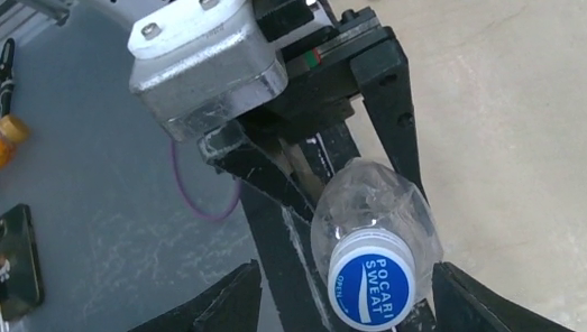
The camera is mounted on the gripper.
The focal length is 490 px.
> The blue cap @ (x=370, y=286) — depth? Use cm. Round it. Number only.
16
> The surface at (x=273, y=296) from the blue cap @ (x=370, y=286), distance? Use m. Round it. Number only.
0.39
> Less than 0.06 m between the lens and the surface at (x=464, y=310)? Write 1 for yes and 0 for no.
0
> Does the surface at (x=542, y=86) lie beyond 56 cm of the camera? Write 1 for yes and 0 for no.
0
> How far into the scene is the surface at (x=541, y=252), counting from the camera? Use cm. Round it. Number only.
41
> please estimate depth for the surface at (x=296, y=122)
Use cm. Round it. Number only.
25
